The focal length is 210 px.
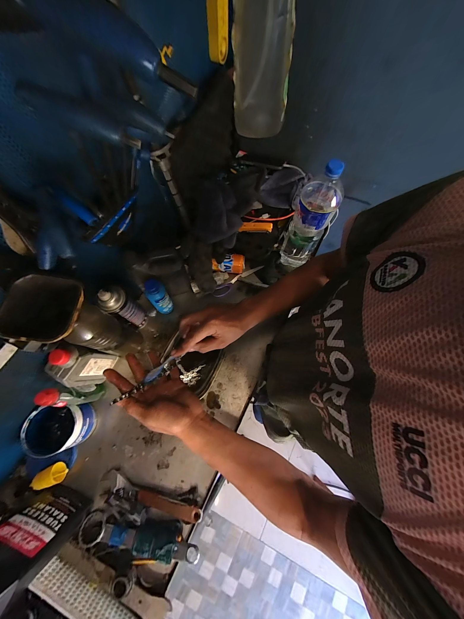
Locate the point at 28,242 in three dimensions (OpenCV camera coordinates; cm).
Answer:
(-28.3, -9.2, 28.5)

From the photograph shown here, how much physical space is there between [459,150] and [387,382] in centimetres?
77.1

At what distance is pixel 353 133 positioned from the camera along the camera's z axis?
648 millimetres

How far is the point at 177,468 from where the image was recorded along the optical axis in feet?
1.602

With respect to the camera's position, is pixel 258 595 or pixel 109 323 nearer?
pixel 109 323

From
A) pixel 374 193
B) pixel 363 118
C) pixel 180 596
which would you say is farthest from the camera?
pixel 180 596

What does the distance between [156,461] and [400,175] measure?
3.487ft

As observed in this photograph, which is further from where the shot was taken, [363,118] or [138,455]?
[363,118]

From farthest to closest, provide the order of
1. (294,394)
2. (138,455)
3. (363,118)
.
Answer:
(363,118) → (138,455) → (294,394)

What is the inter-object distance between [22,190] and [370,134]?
2.868 feet

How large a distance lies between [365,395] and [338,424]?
0.053m

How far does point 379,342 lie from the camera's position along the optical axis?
205 mm

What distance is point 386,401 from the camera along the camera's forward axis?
0.626ft

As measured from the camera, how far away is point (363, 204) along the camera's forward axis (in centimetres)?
72.1

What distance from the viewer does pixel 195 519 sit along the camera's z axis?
1.451 ft

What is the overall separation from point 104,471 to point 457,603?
605 mm

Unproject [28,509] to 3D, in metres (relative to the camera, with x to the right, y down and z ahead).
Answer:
(-0.388, 0.381, 0.391)

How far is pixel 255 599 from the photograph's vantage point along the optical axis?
1.032m

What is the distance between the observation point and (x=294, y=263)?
639 millimetres

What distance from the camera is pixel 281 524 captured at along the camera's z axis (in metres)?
0.304

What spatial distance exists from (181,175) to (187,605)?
1.852m

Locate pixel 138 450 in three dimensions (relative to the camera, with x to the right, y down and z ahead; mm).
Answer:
(-229, 345, 504)

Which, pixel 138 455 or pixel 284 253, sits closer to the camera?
pixel 138 455
